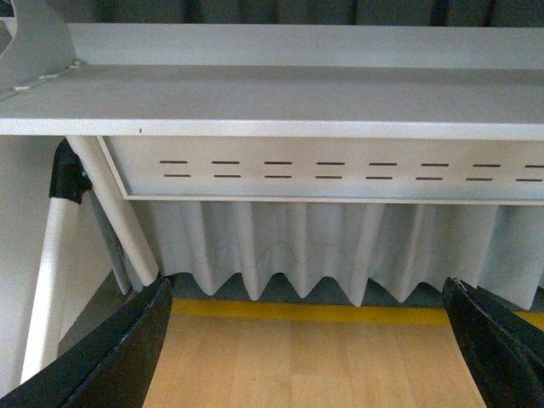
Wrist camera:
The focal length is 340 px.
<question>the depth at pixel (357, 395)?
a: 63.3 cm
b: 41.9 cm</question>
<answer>a</answer>
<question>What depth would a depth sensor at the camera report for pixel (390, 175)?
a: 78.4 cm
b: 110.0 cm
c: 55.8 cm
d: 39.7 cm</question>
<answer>c</answer>
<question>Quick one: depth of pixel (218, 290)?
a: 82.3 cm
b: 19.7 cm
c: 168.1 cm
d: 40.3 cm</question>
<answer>a</answer>
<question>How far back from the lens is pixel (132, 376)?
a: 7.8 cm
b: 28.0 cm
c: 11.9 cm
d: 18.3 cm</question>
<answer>a</answer>
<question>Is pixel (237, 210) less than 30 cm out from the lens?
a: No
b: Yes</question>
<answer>a</answer>
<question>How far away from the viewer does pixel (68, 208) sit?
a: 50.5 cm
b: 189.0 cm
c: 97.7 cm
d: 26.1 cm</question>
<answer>a</answer>
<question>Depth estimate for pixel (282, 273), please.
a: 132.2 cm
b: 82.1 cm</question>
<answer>b</answer>
